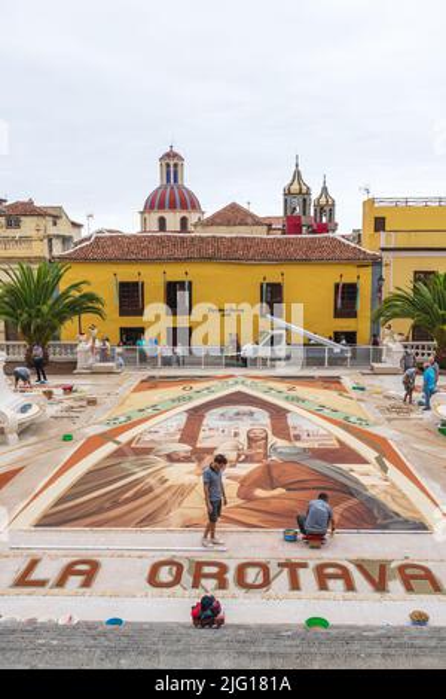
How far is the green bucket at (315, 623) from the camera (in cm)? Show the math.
Endpoints: (304, 622), (329, 623)
Actual size ≈ 30.5 cm
Size in the image = √((329 − 304)² + (623 − 622)²) = 25 px
Focal length ≈ 650 px
Distance = focal length × actual size / size in the image = 650 × 30.5 / 25 = 793.0 cm
